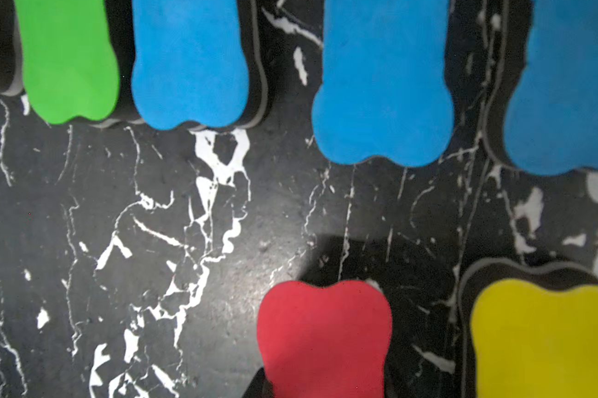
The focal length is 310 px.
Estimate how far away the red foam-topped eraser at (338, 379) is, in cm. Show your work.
Physical size ≈ 3.0 cm
Edge pixels: (268, 379), (382, 379)
Size in the image = 382 - 268 = 114 px
Distance from the camera = focal length * physical size / size in the image = 310 * 3.0 / 114 = 8.2 cm
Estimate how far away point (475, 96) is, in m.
0.093
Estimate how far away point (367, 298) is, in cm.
8.1
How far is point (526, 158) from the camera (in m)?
0.075
